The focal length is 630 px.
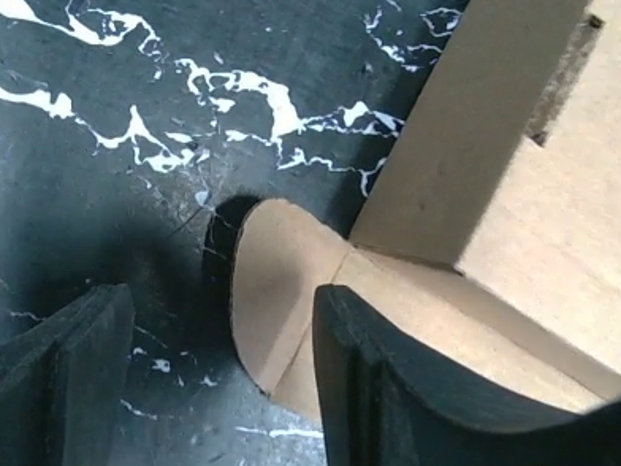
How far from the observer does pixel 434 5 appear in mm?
179

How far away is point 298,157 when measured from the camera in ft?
0.548

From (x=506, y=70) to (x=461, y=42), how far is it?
0.094 feet

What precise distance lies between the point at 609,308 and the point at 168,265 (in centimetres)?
10.1

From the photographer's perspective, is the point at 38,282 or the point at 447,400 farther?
the point at 38,282

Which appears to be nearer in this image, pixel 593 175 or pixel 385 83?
pixel 593 175

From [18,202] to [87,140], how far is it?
0.072 feet

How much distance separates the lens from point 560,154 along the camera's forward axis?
0.429 feet

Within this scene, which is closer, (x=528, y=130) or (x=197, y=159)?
(x=528, y=130)

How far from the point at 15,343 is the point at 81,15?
0.274ft

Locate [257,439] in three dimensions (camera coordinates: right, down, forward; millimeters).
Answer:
(-15, 56, 170)

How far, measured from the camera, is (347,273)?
173 mm

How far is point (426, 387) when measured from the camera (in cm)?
8.4

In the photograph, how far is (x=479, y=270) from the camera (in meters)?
0.126

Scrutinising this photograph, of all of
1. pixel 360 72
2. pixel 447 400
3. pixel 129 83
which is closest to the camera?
pixel 447 400

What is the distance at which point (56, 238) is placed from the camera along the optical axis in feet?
0.477

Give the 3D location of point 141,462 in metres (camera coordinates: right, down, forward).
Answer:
(-0.044, 0.059, 0.158)

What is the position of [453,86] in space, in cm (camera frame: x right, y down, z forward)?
(3.6, -3.7, 16.2)

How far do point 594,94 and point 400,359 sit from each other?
75mm

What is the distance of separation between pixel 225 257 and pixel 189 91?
4.4 cm

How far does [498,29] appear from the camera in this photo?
0.512 feet

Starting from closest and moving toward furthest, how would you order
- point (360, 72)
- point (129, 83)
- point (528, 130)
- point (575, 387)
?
point (528, 130) < point (129, 83) < point (360, 72) < point (575, 387)

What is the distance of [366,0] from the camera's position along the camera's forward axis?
17.1cm
